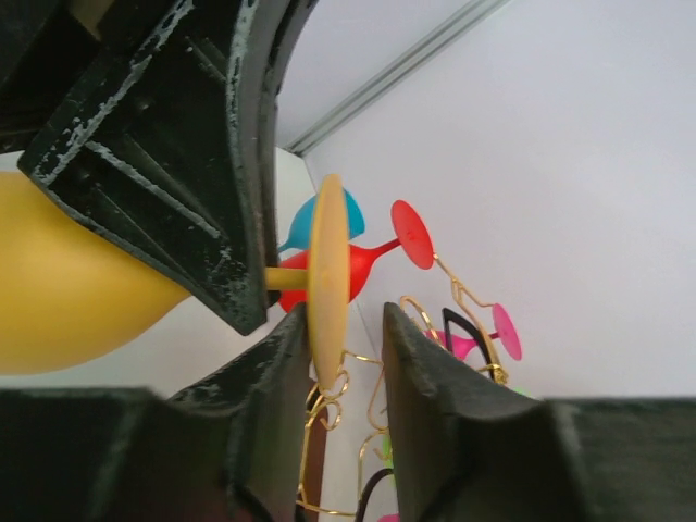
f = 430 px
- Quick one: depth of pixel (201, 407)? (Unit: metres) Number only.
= 0.064
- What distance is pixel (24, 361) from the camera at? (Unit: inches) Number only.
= 5.7
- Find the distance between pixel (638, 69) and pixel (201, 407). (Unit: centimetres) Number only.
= 81.1
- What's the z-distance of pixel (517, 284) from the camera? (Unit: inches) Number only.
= 28.3
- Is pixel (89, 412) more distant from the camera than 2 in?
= no
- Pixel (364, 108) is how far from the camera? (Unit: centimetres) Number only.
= 92.2
